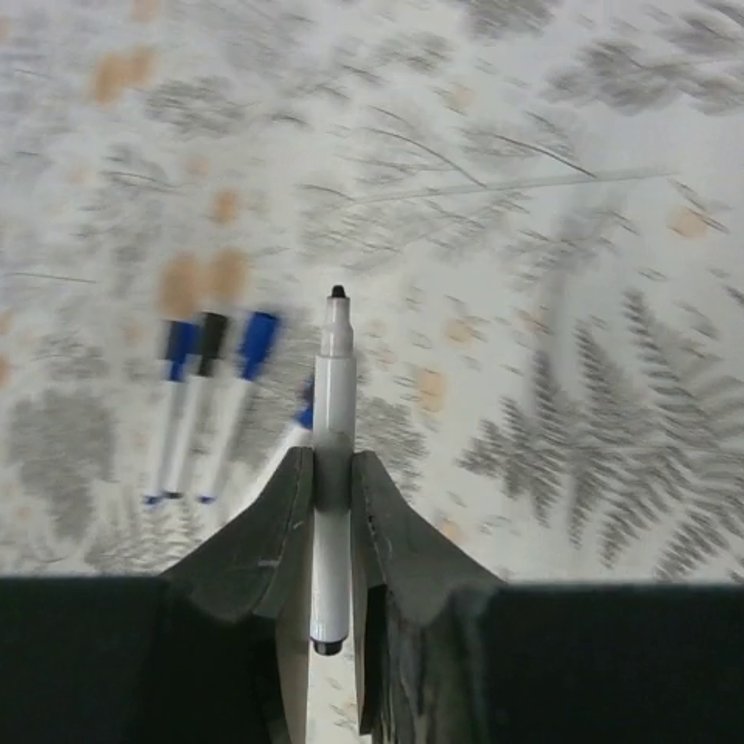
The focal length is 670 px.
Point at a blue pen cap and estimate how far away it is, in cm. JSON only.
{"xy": [261, 329], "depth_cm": 32.4}
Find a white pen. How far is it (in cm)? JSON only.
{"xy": [179, 341], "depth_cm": 36.7}
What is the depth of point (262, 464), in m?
0.332
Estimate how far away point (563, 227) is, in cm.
24.0
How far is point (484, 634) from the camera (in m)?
0.033
